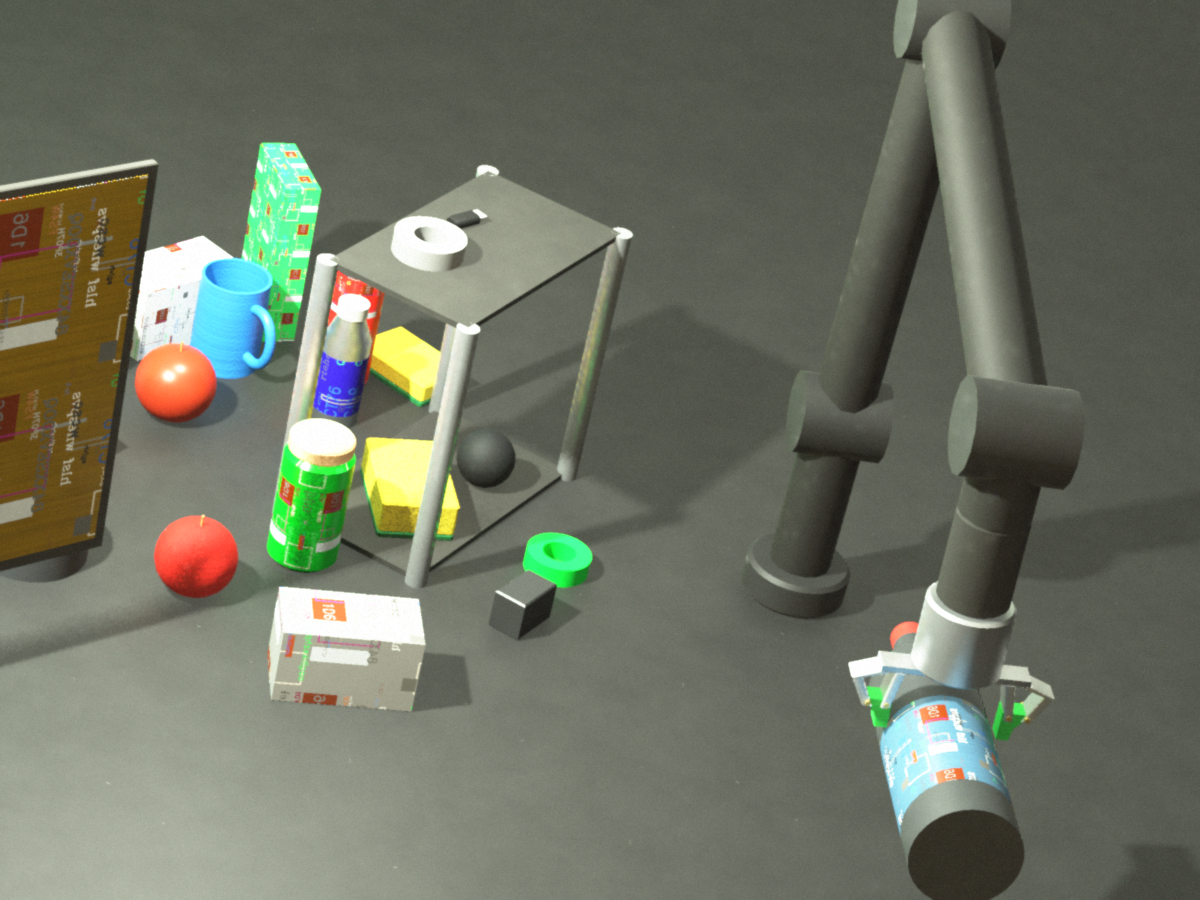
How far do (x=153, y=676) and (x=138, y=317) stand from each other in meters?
0.53

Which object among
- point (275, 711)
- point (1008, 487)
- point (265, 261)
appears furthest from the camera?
point (265, 261)

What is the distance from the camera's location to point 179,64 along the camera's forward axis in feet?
13.10

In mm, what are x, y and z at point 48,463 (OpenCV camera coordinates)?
(-455, 11, 2863)

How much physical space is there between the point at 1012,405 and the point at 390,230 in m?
0.80

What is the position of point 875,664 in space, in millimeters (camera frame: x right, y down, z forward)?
(214, 166, 2691)

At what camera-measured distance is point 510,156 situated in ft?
12.99

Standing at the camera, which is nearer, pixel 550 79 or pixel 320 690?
pixel 320 690

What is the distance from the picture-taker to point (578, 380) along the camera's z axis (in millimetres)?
3340

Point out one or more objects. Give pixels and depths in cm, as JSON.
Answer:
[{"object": "block", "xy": [522, 604], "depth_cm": 312.6}, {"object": "bottle", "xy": [344, 363], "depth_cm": 334.8}]

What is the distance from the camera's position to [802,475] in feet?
10.56

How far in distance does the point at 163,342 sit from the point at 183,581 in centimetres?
43.8

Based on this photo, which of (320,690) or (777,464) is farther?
(777,464)

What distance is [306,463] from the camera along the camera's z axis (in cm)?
310.8

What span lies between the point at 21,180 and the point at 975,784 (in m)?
1.50

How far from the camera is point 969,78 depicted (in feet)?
9.44

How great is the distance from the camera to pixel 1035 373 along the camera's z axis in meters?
2.61

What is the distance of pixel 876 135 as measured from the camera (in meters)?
4.20
